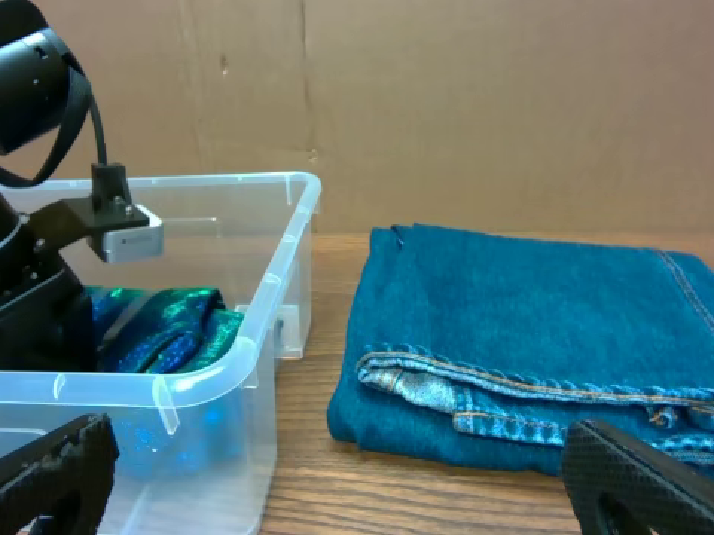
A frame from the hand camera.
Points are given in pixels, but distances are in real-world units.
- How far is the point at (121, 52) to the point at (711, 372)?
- 65.4 centimetres.
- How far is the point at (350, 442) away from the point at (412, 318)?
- 9.5 centimetres.
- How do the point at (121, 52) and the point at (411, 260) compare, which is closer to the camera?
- The point at (411, 260).
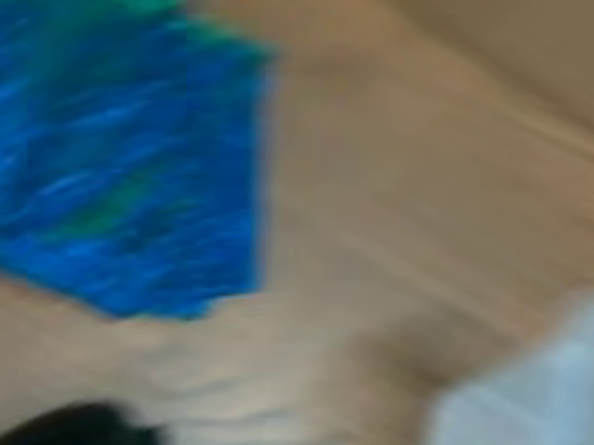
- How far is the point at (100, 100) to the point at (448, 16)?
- 22.6 centimetres.
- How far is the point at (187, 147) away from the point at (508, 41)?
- 21.7 centimetres.
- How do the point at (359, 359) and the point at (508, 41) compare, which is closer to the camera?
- The point at (359, 359).
